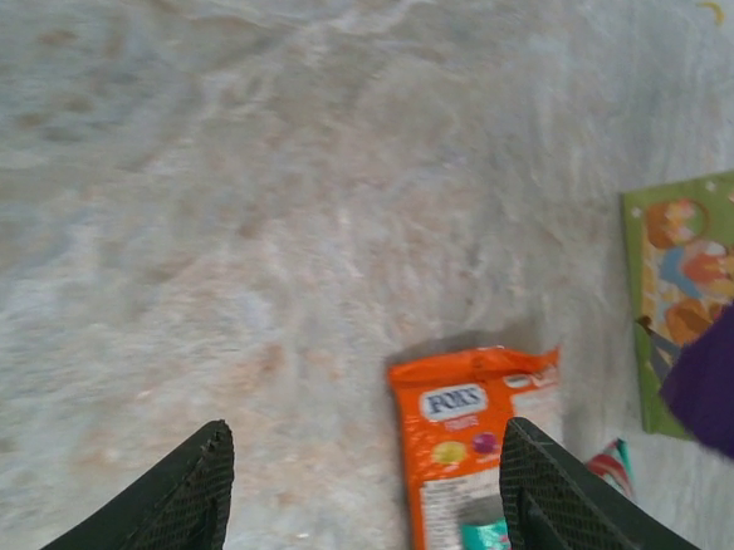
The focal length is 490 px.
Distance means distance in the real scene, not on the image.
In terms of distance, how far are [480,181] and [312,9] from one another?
143 mm

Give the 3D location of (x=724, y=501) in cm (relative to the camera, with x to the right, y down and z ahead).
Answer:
(37.0, 23.5, 50.9)

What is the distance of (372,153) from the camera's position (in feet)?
0.873

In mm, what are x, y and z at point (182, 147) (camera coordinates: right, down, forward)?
(-77, -53, 205)

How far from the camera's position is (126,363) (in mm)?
185

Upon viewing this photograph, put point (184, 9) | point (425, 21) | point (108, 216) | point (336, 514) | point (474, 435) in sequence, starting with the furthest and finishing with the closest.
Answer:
point (425, 21), point (474, 435), point (336, 514), point (184, 9), point (108, 216)

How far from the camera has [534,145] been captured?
0.357 m

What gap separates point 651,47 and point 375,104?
38.5cm

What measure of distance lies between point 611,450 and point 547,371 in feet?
0.232

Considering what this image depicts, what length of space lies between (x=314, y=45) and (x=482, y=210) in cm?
14.2

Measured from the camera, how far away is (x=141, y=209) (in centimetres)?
19.3

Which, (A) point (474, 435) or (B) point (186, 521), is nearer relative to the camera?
(B) point (186, 521)

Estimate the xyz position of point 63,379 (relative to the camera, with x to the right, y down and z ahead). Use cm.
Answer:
(-10.8, 3.7, 17.3)

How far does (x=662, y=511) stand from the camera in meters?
0.428

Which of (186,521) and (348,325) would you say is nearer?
(186,521)

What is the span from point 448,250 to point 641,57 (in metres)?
0.346

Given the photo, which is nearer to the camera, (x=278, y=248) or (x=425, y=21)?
(x=278, y=248)

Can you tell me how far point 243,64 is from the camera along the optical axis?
0.225m

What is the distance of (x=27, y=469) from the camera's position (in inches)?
6.46

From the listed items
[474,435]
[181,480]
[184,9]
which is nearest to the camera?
[181,480]

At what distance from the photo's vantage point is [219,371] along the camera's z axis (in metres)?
0.206

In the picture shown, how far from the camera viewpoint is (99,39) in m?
0.189

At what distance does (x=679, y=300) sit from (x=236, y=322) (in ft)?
1.147
